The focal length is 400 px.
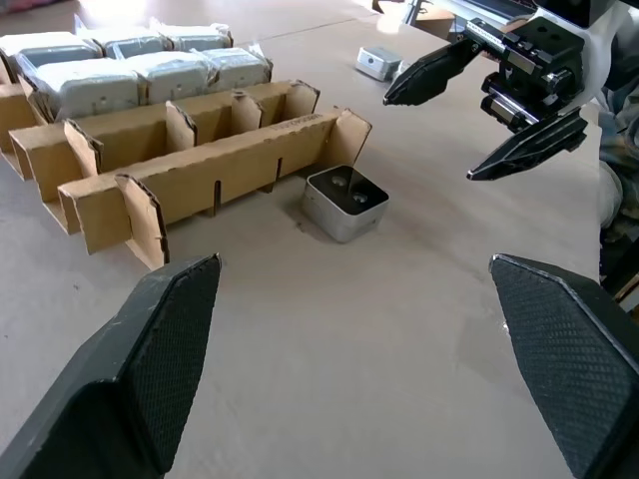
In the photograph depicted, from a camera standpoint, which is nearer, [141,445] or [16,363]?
[141,445]

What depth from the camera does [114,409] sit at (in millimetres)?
58

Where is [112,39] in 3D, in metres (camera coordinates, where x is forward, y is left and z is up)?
(0.244, 0.130, 0.126)

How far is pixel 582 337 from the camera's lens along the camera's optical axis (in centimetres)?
6.7

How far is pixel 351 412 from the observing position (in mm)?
165

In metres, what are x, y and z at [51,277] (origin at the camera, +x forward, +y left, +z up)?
(0.179, 0.122, -0.017)

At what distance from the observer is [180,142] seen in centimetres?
21.9

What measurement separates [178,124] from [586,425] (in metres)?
0.21

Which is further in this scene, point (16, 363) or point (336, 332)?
point (336, 332)

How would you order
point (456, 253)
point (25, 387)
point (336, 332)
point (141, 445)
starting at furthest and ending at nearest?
point (456, 253) > point (336, 332) > point (25, 387) > point (141, 445)

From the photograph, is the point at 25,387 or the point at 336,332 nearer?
the point at 25,387

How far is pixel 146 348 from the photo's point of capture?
6.2 centimetres

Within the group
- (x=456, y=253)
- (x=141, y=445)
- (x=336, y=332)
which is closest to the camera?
(x=141, y=445)

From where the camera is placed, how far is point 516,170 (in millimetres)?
238

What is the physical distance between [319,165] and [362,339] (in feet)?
0.45

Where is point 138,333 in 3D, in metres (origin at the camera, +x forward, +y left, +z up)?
(0.063, 0.029, -0.015)

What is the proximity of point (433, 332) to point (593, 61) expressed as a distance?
0.19 metres

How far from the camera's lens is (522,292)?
0.287 feet

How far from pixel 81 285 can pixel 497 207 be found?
0.895 ft

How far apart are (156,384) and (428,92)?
0.28 metres

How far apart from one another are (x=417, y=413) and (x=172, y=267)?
0.13 m

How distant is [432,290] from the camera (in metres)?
0.23

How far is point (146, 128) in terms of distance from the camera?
0.22 m
